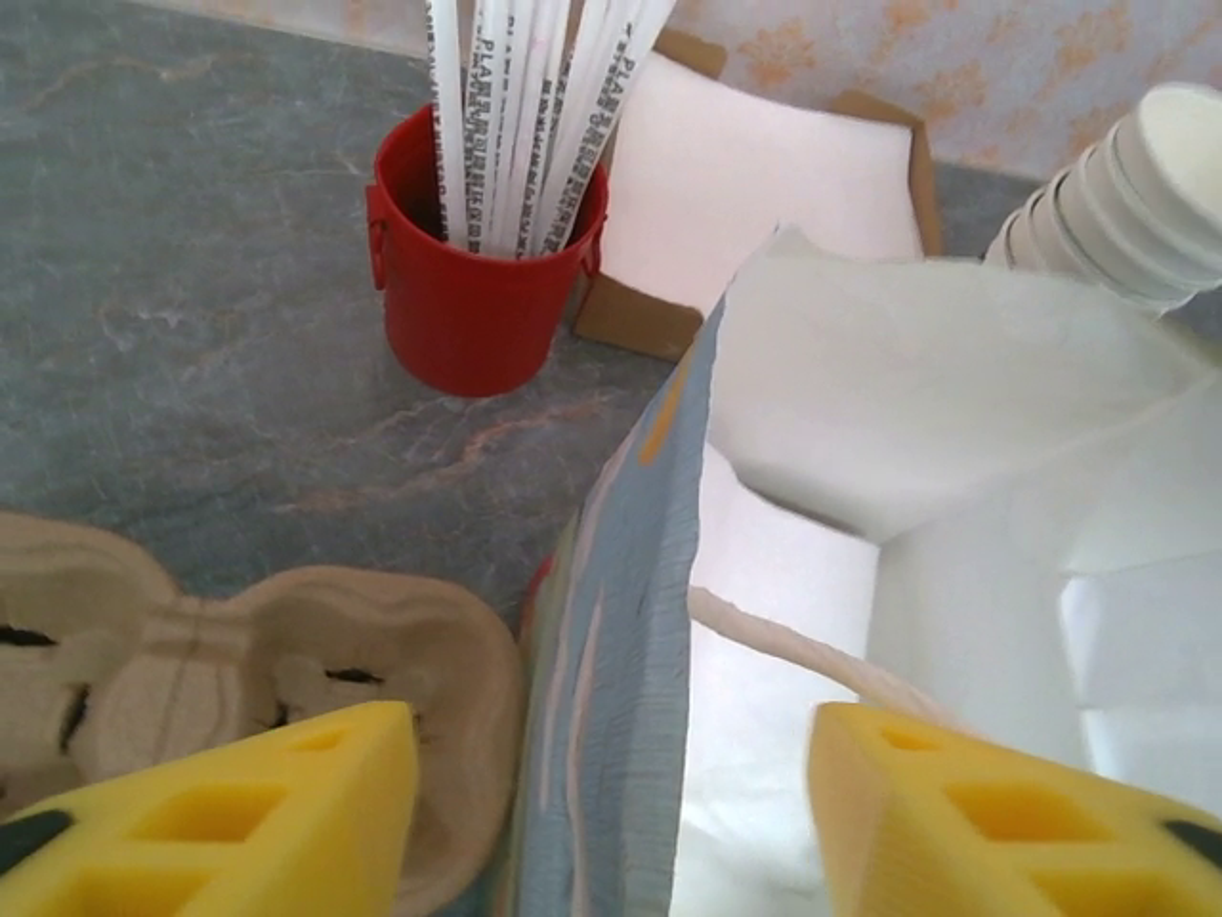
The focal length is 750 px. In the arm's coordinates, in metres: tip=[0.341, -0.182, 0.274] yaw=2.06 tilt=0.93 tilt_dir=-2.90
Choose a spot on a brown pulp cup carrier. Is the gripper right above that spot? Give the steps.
Brown pulp cup carrier: pixel (128, 673)
Spot straight below the gripper: (448, 785)
Gap right in the image ~ -0.100 m
Gap up in the image ~ 0.029 m
Image right, in the arm's axes = (cos(yaw), sin(yaw)) = (cos(2.06), sin(2.06)) = (-0.470, 0.883)
Image up, in the arm's axes = (-sin(yaw), cos(yaw)) = (-0.883, -0.470)
Move = gap right * image right + gap up * image up = -0.100 * (-0.470, 0.883) + 0.029 * (-0.883, -0.470) = (0.021, -0.102) m
Goal = tip + move = (0.341, -0.182) + (0.021, -0.102) = (0.362, -0.284) m
Length of the move = sqrt(0.021**2 + (-0.102)**2) = 0.104 m
Lined up (within 0.02 m)? 0.104 >= 0.02, so no
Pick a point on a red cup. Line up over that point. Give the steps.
Red cup: pixel (472, 319)
Spot straight below the gripper: (448, 785)
Gap right in the image ~ -0.004 m
Gap up in the image ~ 0.192 m
Image right, in the arm's axes = (cos(yaw), sin(yaw)) = (cos(2.06), sin(2.06)) = (-0.470, 0.883)
Image up, in the arm's axes = (-sin(yaw), cos(yaw)) = (-0.883, -0.470)
Move = gap right * image right + gap up * image up = -0.004 * (-0.470, 0.883) + 0.192 * (-0.883, -0.470) = (-0.168, -0.094) m
Goal = tip + move = (0.341, -0.182) + (-0.168, -0.094) = (0.173, -0.276) m
Length of the move = sqrt((-0.168)**2 + (-0.094)**2) = 0.193 m
Lined up before the move (within 0.02 m)? 0.193 >= 0.02, so no
